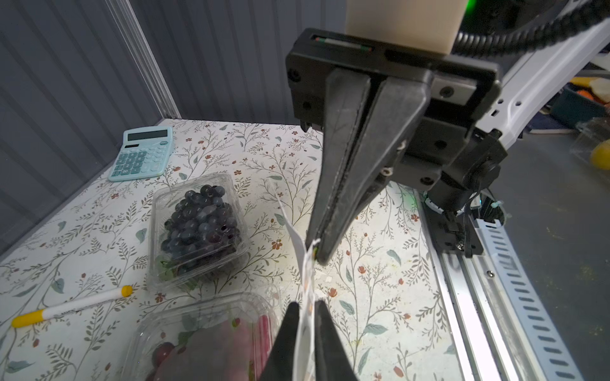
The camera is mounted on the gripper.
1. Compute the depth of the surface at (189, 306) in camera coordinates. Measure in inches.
about 11.9 in
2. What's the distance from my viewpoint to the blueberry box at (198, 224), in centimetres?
about 32.4 cm
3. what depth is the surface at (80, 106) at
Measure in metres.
about 0.490 m
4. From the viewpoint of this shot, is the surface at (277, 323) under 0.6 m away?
yes
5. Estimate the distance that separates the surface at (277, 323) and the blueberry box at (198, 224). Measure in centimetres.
about 17.7 cm
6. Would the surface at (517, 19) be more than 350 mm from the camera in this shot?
no
